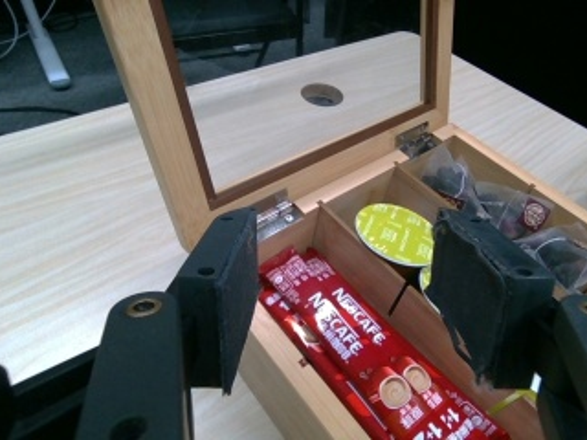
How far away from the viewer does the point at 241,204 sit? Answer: Approximately 219 millimeters
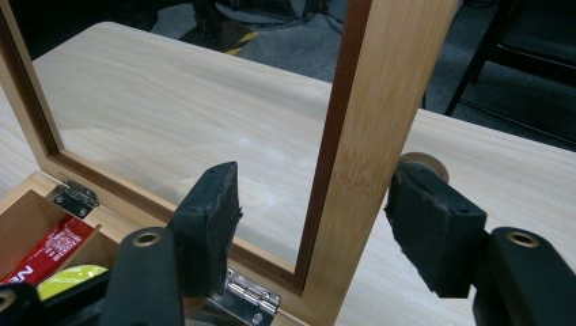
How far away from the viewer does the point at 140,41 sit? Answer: Approximately 446 millimeters
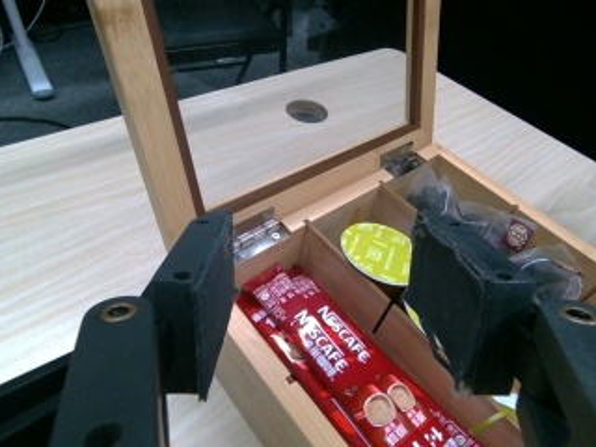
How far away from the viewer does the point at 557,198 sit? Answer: Approximately 424 millimeters
